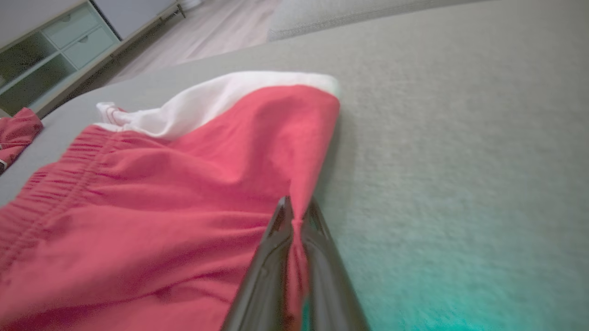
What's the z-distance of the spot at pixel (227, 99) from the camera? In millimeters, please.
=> 130 mm from the camera.
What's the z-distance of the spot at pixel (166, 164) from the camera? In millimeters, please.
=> 118 mm from the camera.
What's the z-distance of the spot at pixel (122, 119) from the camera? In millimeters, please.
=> 160 mm from the camera.
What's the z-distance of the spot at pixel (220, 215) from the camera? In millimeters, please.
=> 98 mm from the camera.
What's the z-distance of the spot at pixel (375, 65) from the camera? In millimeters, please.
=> 165 mm from the camera.
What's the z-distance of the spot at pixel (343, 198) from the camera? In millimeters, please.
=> 101 mm from the camera.
